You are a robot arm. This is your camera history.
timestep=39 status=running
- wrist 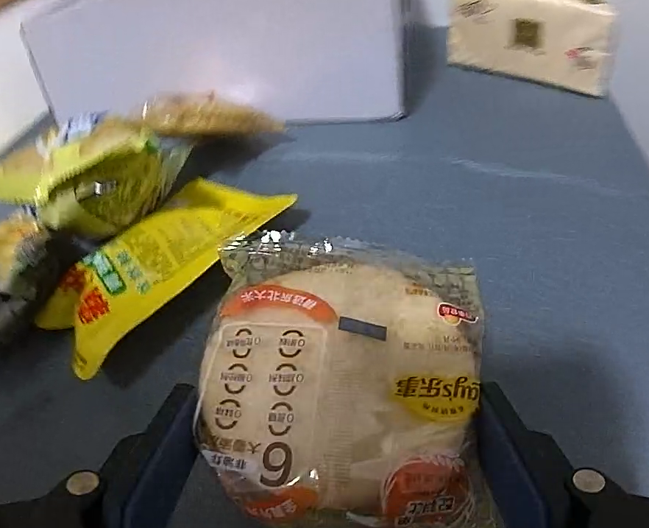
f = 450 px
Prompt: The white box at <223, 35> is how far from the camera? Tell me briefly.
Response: Somewhere near 26.0 cm.

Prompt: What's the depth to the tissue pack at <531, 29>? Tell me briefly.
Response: 28.8 cm from the camera.

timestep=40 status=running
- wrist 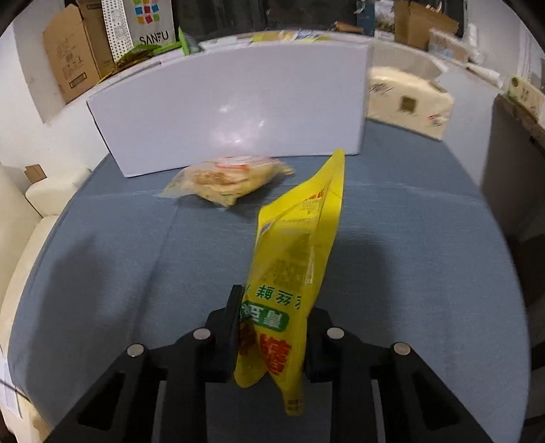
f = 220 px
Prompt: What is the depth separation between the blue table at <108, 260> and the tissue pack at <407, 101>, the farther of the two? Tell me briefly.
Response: That's about 7.0 cm.

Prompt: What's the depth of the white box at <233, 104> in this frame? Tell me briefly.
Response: I'd say 18.0 cm.

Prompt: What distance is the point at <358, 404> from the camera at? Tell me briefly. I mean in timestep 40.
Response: That's 4.1 cm.

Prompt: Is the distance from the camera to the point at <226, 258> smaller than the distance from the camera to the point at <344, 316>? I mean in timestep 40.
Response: no

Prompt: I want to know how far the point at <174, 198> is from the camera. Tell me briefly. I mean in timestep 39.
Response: The point at <174, 198> sits about 24.7 cm away.

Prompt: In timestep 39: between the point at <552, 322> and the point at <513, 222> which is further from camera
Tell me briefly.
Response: The point at <513, 222> is further.

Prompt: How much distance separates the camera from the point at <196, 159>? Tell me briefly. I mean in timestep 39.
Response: Depth: 28.4 cm.

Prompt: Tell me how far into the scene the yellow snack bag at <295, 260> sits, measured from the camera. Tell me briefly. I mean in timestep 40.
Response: Maybe 10.1 cm.

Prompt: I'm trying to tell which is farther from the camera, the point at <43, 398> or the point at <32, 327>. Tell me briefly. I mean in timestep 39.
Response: The point at <32, 327> is further away.

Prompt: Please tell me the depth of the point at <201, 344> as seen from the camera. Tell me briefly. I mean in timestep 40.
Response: Approximately 6.8 cm.

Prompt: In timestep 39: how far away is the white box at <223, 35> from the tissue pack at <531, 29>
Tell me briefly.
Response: Best guess: 22.7 cm.

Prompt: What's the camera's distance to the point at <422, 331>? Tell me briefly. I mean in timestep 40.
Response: Maybe 10.5 cm.

